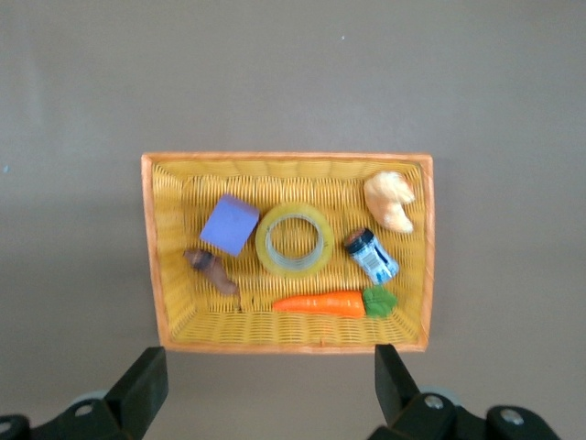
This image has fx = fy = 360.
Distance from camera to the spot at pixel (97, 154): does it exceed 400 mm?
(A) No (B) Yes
(B)
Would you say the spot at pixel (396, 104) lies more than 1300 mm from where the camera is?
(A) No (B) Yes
(A)
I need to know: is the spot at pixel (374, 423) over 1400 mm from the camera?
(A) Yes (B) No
(B)
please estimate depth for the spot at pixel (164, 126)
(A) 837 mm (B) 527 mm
(B)
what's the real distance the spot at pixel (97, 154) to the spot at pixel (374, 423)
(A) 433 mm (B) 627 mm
(B)
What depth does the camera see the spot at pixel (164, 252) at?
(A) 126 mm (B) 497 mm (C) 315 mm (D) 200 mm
(B)
